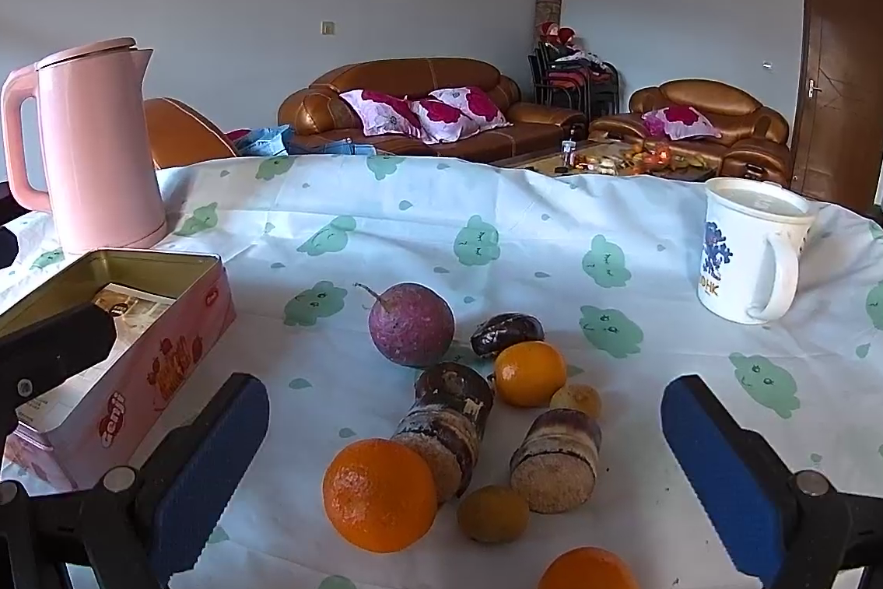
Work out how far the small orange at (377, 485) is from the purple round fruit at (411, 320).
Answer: 12 centimetres.
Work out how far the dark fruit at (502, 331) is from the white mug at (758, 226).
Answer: 20 centimetres.
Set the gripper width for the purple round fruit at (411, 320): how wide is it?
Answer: 5 centimetres.
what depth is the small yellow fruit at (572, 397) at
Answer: 23 centimetres.
